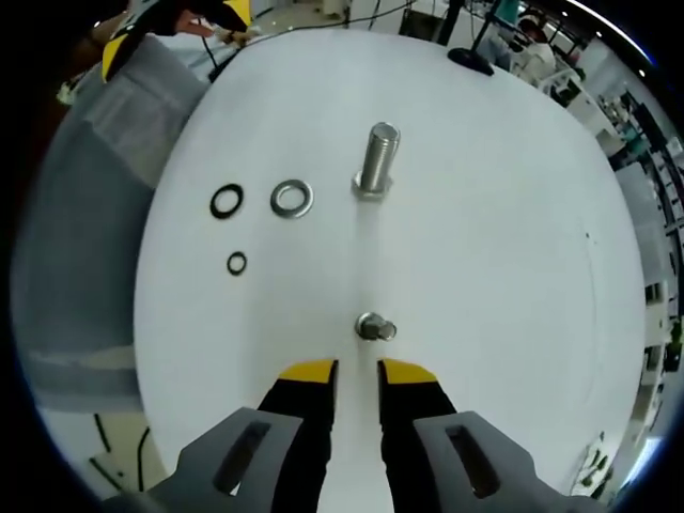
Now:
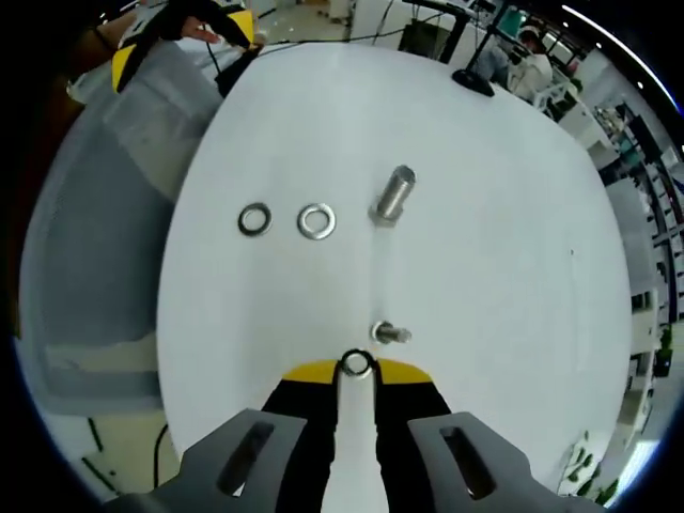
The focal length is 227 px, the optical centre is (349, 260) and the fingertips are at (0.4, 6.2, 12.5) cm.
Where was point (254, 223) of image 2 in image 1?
[227, 205]
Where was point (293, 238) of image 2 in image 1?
[267, 219]
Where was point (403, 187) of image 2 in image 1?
[385, 148]
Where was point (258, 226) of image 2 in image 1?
[231, 207]
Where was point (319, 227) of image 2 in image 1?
[295, 204]
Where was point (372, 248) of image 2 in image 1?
[355, 227]
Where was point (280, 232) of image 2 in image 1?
[254, 212]
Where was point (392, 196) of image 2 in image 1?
[375, 162]
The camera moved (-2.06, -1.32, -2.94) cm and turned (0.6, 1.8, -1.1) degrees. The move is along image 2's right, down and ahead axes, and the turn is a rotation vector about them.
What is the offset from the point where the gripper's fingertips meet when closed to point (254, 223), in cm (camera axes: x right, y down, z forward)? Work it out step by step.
Match in image 1: (227, 205)
Lens distortion: too large to triangulate
Estimated depth ≈ 19.9 cm
Right of the camera ≈ -9.0 cm
Down from the camera ≈ -3.5 cm
From the fingertips = (right, down, depth) − fingertips = (-9.0, -3.5, 19.9) − (0.4, 6.2, 12.5) = (-9.4, -9.7, 7.4) cm
Between the fingers? no
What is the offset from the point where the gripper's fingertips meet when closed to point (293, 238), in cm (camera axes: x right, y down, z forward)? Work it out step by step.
Match in image 1: (267, 219)
Lens distortion: too large to triangulate
Estimated depth ≈ 20.0 cm
Right of the camera ≈ -5.1 cm
Down from the camera ≈ -2.0 cm
From the fingertips = (right, down, depth) − fingertips = (-5.1, -2.0, 20.0) − (0.4, 6.2, 12.5) = (-5.5, -8.2, 7.5) cm
Between the fingers? no
